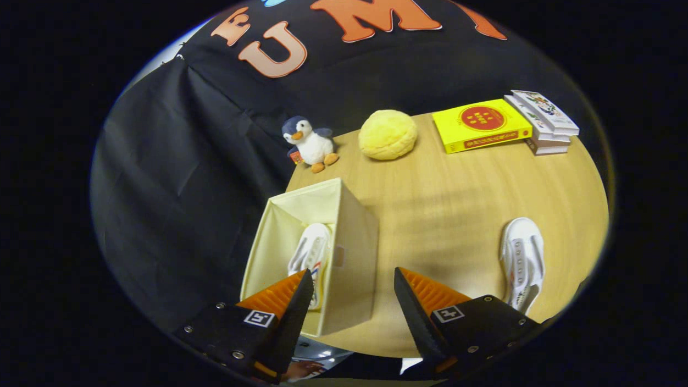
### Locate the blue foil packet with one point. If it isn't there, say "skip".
skip

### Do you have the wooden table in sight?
Yep

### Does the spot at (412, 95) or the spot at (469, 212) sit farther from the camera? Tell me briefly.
The spot at (412, 95) lies farther out.

